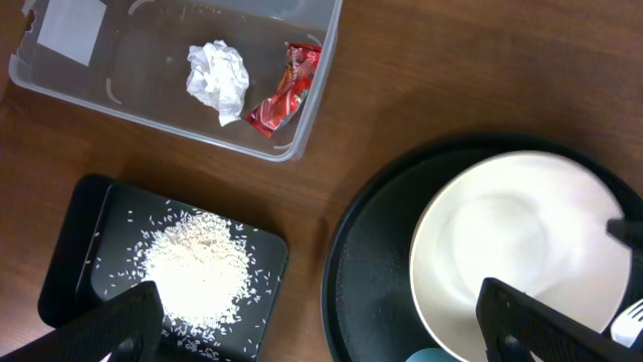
In the direction the gripper is pointing, how far off is the shallow black tray located at <376, 332>, in cm? Round it. Digits only.
19

What's the spacing between the jaw tips and the crinkled red foil wrapper located at <268, 117>, in cm? Round it. Digits only.
30

For the shallow black tray located at <376, 332>, what's the left/right correction for the gripper, in cm? Round it.
right by 6

